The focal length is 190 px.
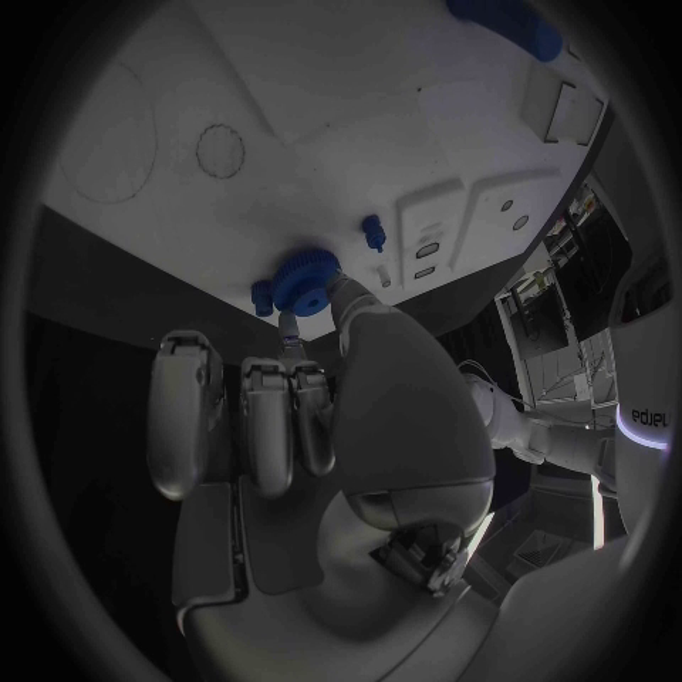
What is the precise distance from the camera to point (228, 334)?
223mm

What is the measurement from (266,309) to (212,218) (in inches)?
2.94

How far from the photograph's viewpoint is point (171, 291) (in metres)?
0.12

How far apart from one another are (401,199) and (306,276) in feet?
0.27

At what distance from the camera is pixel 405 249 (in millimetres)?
152

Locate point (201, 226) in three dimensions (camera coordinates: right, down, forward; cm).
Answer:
(-8.1, -5.5, 8.9)

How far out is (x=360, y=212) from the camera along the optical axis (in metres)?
0.12

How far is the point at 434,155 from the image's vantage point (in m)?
0.09

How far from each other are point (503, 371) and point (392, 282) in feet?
5.05

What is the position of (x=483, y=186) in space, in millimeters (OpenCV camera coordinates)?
(112, -94, 101)

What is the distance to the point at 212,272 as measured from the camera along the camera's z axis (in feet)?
0.40

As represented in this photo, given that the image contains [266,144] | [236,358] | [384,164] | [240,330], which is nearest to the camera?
[266,144]

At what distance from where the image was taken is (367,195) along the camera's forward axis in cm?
10.8

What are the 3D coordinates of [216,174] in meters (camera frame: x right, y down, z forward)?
(-0.059, -0.066, 0.069)

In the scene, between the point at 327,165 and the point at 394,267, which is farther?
the point at 394,267

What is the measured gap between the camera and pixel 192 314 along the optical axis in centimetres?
16.1

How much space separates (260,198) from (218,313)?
0.12 m

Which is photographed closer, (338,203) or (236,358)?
(338,203)

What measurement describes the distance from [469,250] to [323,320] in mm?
196

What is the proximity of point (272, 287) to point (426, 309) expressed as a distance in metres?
0.30

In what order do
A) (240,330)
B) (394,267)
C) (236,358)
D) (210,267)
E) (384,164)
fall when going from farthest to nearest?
(236,358)
(240,330)
(394,267)
(210,267)
(384,164)

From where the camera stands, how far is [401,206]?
0.375 ft

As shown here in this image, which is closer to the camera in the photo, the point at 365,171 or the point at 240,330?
the point at 365,171
